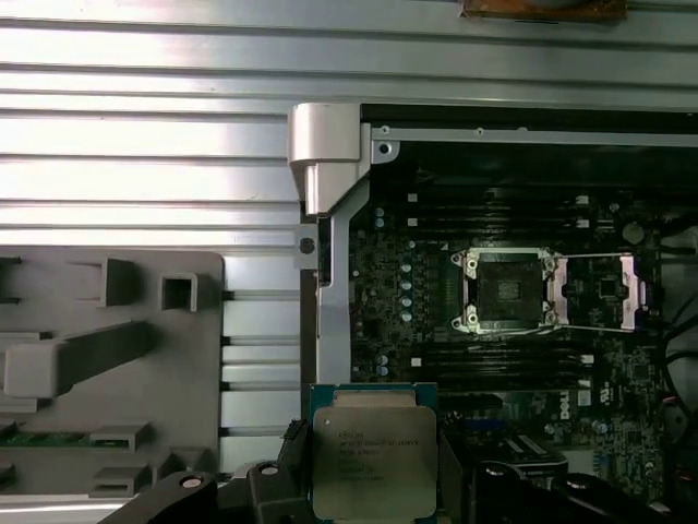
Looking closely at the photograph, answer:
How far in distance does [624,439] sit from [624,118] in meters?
0.295

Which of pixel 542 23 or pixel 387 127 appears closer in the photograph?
pixel 387 127

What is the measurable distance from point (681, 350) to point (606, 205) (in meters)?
0.155

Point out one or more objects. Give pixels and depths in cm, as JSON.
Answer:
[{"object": "socket", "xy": [512, 290], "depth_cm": 37.7}, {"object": "grey plastic block", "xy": [165, 394], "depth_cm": 37.1}]

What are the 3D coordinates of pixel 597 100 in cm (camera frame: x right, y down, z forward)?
(23.6, -15.8, 40.5)

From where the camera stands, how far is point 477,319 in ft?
1.227

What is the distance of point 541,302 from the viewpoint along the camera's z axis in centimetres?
37.6

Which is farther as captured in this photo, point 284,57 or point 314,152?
point 284,57

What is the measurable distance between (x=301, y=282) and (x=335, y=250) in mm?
141

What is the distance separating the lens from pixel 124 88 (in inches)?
14.97

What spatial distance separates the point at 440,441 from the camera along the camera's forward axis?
0.147m

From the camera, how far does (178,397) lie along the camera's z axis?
371 mm

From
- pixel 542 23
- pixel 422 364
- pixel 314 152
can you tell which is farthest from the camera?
pixel 542 23

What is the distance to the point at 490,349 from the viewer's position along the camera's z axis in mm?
374

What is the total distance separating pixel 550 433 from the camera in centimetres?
37.7

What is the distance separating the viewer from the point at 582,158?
0.929 feet

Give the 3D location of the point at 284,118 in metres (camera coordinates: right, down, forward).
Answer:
(-0.057, -0.134, 0.388)

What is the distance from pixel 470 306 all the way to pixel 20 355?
0.318 meters
